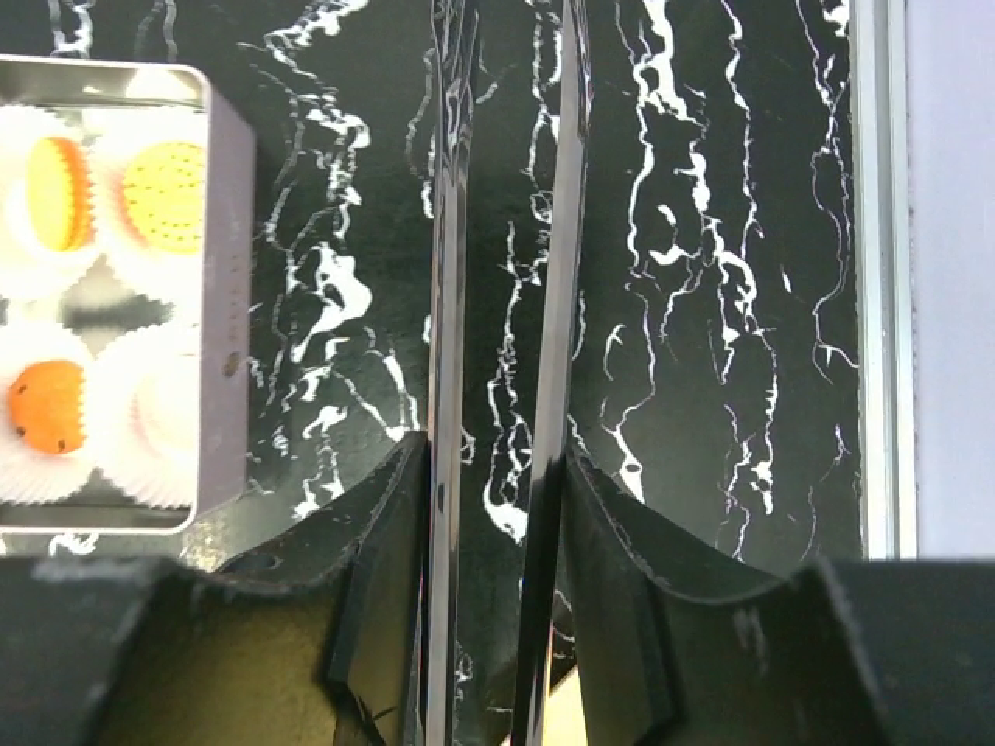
Operator: Please provide the x, y, z coordinates, in inches, of the round orange cookie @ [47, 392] in a frame centered at the closed fingertips of the gripper and aligned with the camera (x right, y down, z forward).
Robot: (-8.3, -0.5, 5.1)
